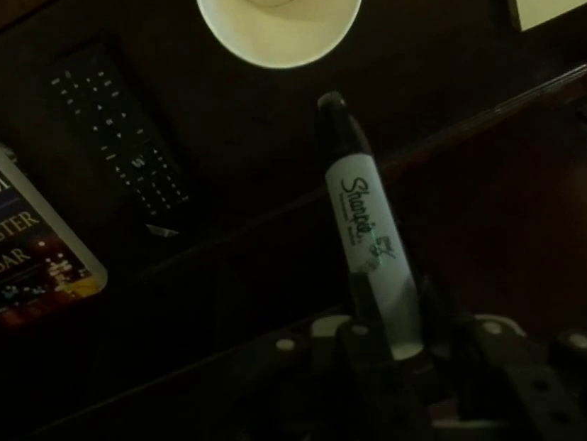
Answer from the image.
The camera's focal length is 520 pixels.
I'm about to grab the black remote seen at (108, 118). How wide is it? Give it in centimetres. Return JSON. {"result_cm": 5.5}
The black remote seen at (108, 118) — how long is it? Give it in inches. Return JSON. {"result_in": 6.1}
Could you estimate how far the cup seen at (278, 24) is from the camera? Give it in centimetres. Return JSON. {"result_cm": 34.4}
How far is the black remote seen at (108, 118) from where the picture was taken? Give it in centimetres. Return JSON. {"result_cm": 38.4}
